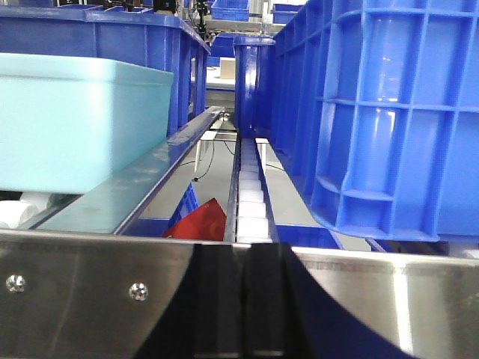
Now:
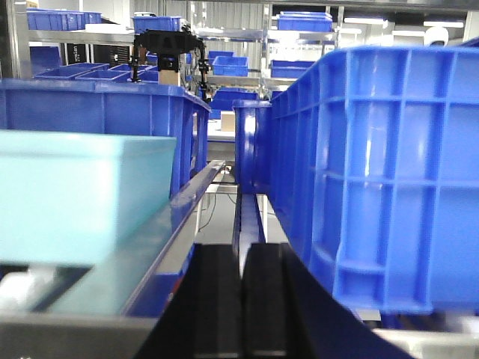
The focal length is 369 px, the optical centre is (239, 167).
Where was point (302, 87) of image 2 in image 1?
[311, 11]
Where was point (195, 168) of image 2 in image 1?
[194, 112]
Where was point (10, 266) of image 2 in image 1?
[2, 192]
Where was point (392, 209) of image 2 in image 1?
[405, 135]
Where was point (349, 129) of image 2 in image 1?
[364, 46]
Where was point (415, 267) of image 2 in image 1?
[423, 198]
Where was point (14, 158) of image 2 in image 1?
out of view
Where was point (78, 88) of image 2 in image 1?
[67, 16]
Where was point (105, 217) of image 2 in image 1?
[100, 145]
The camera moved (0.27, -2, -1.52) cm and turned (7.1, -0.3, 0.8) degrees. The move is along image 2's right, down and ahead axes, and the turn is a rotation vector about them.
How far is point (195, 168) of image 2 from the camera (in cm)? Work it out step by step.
Same point in image 1: (194, 112)
Lens distortion: small
Corrected for the turn = (194, 112) rotated by (-7.1, 0.3, -0.8) degrees = (196, 159)
Parallax in y = 159 - 168 = -9 px, too small to triangulate
Depth: about 77.4 cm
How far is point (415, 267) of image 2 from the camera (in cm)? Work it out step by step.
Same point in image 1: (423, 198)
Lens distortion: small
Corrected for the turn = (423, 198) rotated by (-7.1, 0.3, -0.8) degrees = (430, 242)
Parallax in y = 242 - 267 = -25 px
Pixels from centre = 242 - 167 = 75 px
Depth = (focal length * move down - pixels from centre * move ahead) / parallax = (369 * (-2) - 75 * (-1.52)) / (-25) = (-738 - (-114)) / (-25) = -624 / (-25) = 25.0 cm
